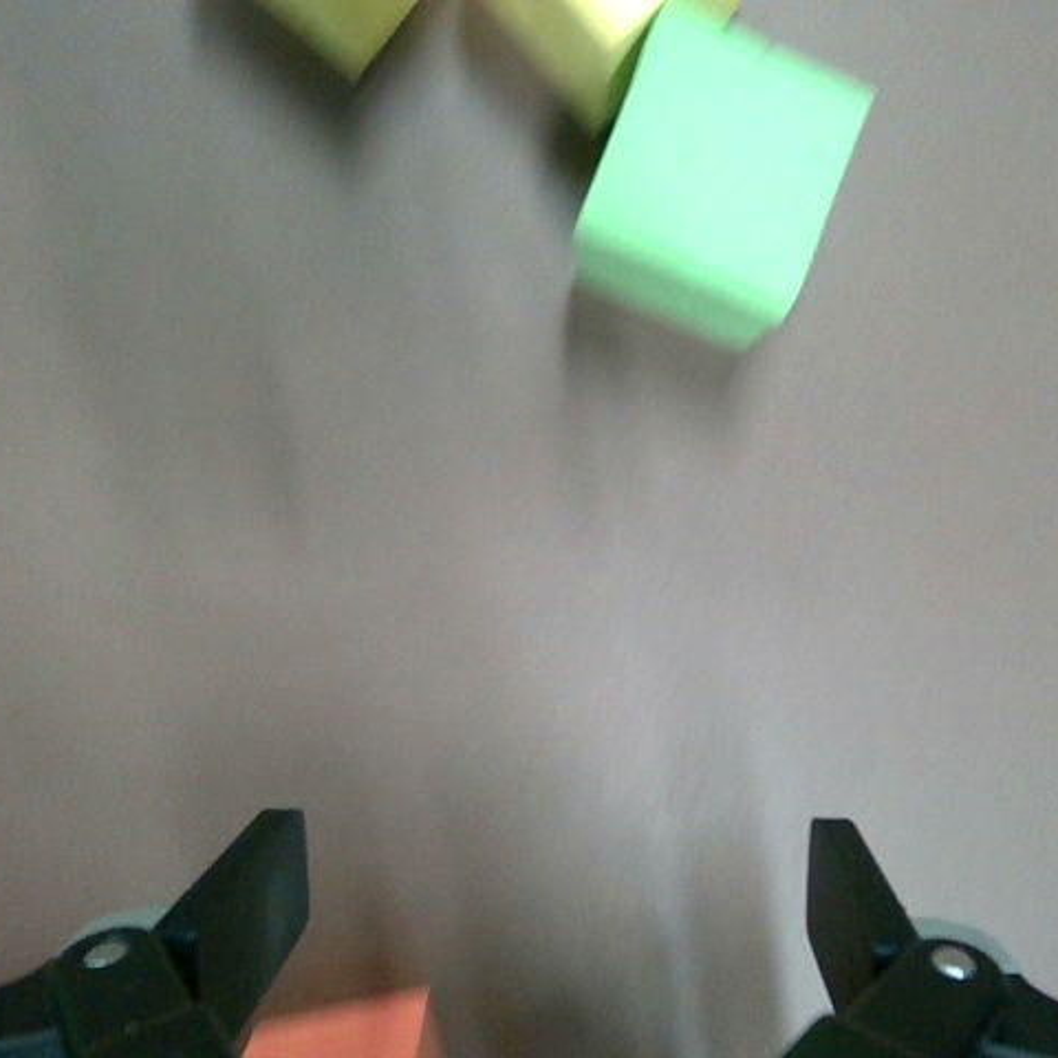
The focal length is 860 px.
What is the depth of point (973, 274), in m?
0.285
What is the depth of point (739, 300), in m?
0.221
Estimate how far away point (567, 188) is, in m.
0.271
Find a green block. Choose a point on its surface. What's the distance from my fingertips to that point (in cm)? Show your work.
Where the fingertips would meet: at (559, 861), depth: about 16.4 cm
Green block: at (724, 177), depth: about 21.7 cm
Forward = object depth - fingertip depth = 21.7 - 16.4 = 5.3 cm
Right of the fingertips: about 3.9 cm
Down from the fingertips: about -15.4 cm
Straight-line distance = sqrt(forward^2 + right^2 + down^2) = sqrt(5.3^2 + 3.9^2 + (-15.4)^2) = 16.7 cm
